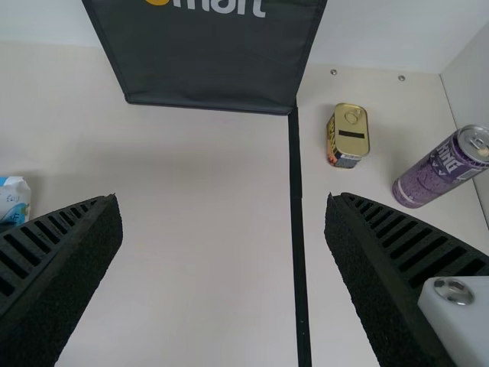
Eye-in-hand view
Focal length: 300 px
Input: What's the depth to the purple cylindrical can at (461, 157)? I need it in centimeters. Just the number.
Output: 35.8
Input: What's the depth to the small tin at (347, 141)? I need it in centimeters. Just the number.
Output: 47.4
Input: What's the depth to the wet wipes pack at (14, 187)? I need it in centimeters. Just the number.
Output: 39.9
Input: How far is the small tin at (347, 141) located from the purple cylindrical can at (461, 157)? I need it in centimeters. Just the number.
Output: 15.6
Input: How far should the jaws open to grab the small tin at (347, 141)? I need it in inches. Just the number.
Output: 2.5
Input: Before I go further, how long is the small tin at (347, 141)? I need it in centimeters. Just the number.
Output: 10.8
